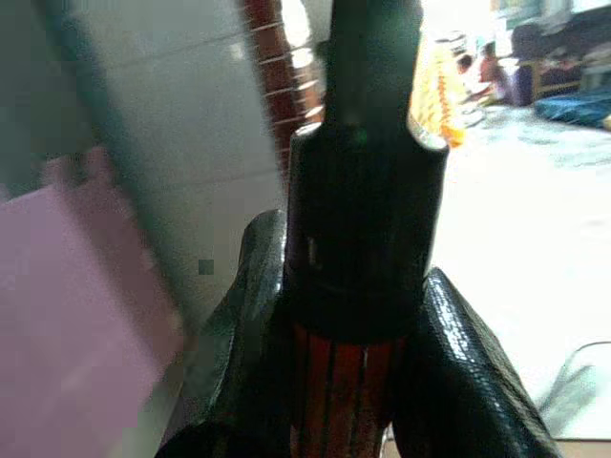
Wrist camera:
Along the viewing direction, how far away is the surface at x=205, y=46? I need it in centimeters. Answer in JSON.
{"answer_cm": 64.3}
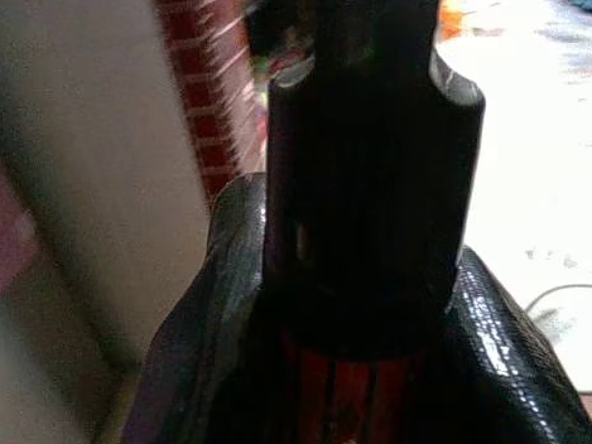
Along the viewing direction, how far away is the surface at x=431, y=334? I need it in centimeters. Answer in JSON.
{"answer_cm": 6.3}
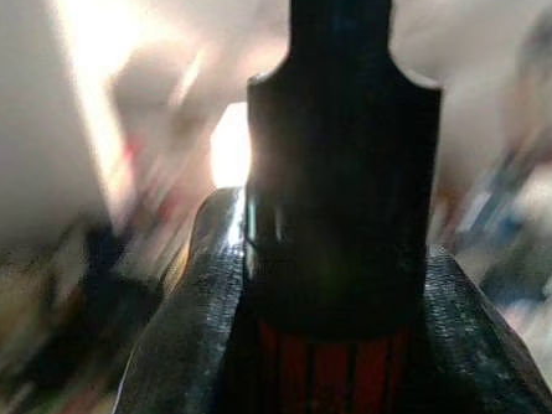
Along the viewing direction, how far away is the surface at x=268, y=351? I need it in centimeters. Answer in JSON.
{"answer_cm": 6.3}
